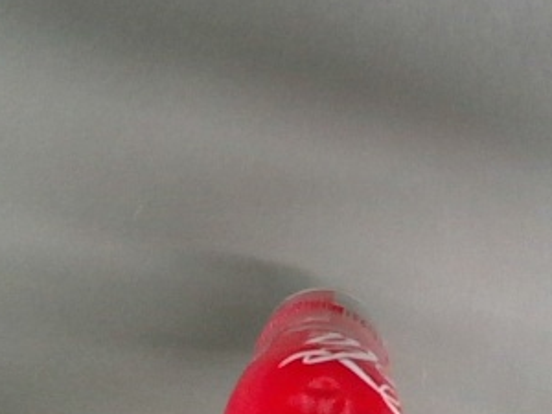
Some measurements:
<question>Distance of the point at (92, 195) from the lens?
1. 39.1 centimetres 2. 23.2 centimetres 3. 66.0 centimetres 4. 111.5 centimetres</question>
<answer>1</answer>
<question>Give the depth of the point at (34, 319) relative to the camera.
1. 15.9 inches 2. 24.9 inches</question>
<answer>1</answer>
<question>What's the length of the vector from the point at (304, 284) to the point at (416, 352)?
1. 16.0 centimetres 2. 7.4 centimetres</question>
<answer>2</answer>
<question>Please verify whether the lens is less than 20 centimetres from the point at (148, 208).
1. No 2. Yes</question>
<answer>1</answer>
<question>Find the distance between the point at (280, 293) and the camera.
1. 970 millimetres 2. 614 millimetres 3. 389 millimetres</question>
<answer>3</answer>
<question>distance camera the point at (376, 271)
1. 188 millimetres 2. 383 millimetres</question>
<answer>2</answer>
